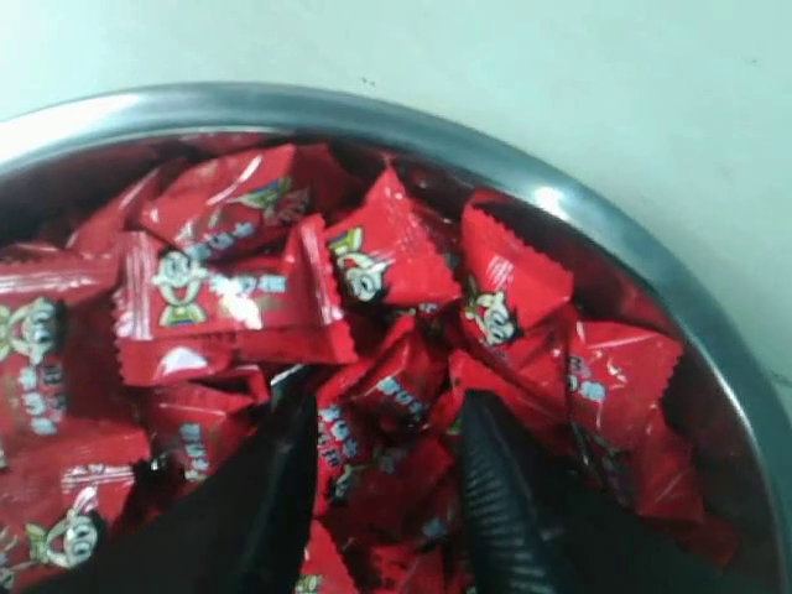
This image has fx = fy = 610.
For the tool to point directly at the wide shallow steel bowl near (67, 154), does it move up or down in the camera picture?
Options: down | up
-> up
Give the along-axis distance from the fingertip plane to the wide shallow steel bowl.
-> 0.8 centimetres.
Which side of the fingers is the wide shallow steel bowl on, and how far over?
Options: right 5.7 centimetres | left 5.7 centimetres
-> left 5.7 centimetres
